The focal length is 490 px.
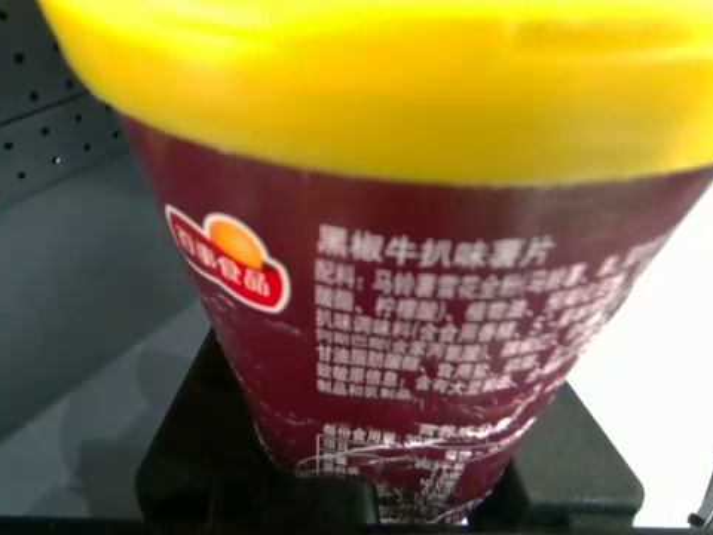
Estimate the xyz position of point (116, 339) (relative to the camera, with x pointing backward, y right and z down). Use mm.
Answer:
(-271, -137, 41)

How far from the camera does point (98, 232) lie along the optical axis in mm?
320

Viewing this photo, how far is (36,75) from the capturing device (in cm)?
29.2

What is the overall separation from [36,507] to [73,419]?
4.2cm

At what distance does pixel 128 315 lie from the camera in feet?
0.928

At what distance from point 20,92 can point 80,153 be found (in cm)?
6.2

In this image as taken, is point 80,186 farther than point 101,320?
Yes

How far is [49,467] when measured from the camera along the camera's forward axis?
0.719 ft

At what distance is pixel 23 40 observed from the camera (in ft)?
0.906

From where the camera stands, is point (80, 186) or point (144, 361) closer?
point (144, 361)

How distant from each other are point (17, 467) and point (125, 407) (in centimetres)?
5.3

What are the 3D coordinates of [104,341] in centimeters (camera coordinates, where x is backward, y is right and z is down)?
(-26.8, -14.3, 4.2)

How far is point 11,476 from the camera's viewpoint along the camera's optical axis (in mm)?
213

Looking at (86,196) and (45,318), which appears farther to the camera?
(86,196)

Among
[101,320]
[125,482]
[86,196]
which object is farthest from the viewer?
[86,196]

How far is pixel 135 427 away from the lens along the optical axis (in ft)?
0.790

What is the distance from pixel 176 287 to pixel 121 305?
3.4 cm

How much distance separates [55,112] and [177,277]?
13.9 centimetres

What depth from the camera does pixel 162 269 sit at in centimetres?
31.0

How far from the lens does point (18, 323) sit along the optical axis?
264 millimetres

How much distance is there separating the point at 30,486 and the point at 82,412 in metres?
0.039

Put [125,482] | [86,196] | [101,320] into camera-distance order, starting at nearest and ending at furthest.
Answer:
[125,482], [101,320], [86,196]

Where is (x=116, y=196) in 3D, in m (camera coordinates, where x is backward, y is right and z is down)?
(-0.344, -0.173, -0.051)
